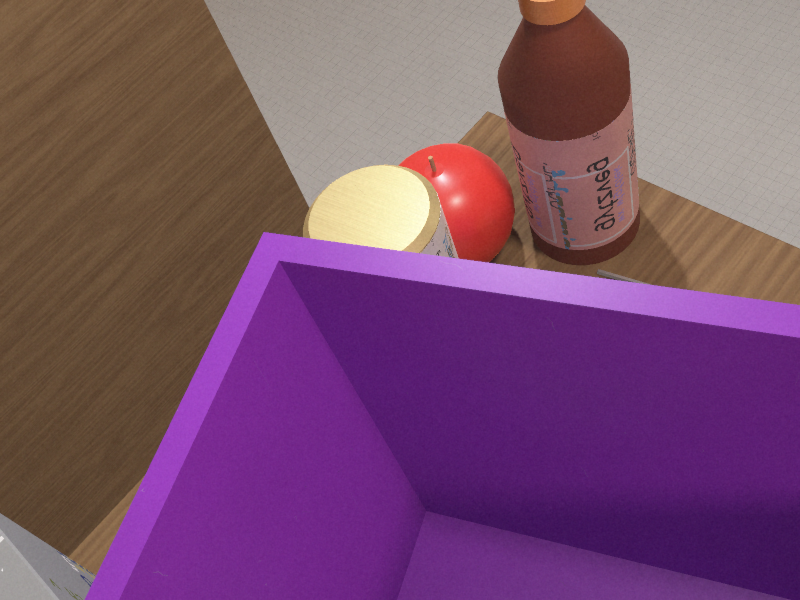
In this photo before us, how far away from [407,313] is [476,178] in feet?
0.720

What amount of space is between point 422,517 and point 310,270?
0.212 meters

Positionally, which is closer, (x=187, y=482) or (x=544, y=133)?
(x=187, y=482)

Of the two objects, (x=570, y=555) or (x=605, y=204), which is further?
(x=605, y=204)

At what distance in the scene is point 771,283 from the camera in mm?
514

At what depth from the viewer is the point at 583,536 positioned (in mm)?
442

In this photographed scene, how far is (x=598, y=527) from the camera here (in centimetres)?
42.6

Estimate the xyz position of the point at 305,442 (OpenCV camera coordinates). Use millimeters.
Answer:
(-34, 52, 351)

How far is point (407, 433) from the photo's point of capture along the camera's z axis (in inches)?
15.98

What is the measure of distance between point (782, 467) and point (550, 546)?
0.164 metres

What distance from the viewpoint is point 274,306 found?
0.316 metres

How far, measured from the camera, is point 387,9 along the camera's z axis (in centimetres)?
201.3

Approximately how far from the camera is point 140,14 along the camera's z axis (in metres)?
0.801

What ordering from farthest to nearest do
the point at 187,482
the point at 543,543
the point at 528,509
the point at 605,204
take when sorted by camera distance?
1. the point at 605,204
2. the point at 543,543
3. the point at 528,509
4. the point at 187,482

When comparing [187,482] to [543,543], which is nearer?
[187,482]

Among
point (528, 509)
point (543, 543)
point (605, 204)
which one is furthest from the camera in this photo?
point (605, 204)

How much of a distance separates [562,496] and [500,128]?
0.289 metres

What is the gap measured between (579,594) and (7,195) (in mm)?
569

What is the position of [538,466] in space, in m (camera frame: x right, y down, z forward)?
(0.056, 0.067, 0.389)

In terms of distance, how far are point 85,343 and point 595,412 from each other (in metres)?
0.692

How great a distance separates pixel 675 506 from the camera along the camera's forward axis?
14.87 inches

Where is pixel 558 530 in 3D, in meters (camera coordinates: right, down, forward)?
(0.073, 0.106, 0.447)

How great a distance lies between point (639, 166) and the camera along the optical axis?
162.5cm
